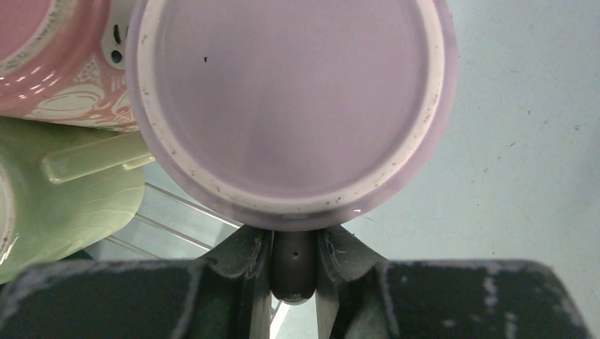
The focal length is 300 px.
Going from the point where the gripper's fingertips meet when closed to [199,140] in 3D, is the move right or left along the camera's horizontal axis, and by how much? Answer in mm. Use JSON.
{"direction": "left", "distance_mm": 28}

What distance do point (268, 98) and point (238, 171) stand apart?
0.90 inches

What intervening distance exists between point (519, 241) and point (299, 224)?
26.2cm

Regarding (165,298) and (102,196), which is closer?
(165,298)

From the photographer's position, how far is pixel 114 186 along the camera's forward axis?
181 millimetres

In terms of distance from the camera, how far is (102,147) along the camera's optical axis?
147mm

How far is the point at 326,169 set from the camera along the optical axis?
0.09 metres

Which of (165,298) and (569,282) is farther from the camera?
(569,282)

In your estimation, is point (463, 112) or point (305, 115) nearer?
point (305, 115)

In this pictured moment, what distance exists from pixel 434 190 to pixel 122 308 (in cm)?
26.4

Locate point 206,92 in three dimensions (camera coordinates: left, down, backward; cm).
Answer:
(2.7, -2.3, -8.8)

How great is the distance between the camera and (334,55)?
88 millimetres

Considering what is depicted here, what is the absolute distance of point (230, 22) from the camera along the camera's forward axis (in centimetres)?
8.7

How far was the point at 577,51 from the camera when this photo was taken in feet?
0.83

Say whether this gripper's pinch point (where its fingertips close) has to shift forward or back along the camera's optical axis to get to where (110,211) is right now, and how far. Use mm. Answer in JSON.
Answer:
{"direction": "forward", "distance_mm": 39}

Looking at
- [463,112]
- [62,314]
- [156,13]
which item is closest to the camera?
[62,314]

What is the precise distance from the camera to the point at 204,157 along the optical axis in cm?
8.7

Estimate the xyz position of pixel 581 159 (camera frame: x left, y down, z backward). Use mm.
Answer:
(-241, -10, -260)

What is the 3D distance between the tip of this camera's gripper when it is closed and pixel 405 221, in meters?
0.15

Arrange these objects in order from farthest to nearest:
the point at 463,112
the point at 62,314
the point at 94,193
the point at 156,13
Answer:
the point at 463,112 > the point at 94,193 > the point at 156,13 > the point at 62,314

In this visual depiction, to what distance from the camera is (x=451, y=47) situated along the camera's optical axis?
0.09 meters

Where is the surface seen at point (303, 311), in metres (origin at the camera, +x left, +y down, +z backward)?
(-0.001, 0.124, -0.266)

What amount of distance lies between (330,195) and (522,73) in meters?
0.26

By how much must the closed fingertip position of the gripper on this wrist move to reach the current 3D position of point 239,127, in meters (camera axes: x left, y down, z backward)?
(0.016, -0.030, 0.061)

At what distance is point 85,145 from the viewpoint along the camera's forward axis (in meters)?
0.14

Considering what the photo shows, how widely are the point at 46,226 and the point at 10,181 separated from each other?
0.080ft

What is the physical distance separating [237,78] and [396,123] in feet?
0.16
